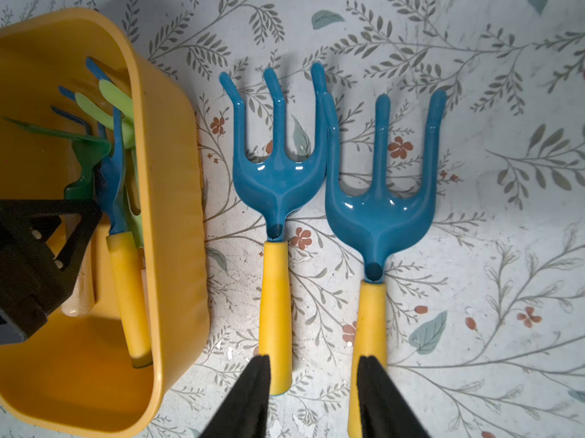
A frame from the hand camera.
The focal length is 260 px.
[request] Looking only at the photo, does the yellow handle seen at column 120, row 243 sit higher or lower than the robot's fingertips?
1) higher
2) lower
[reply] 1)
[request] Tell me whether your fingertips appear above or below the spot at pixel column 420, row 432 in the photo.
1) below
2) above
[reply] 2)
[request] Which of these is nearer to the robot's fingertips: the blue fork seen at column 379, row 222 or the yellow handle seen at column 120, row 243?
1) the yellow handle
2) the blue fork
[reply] 2)
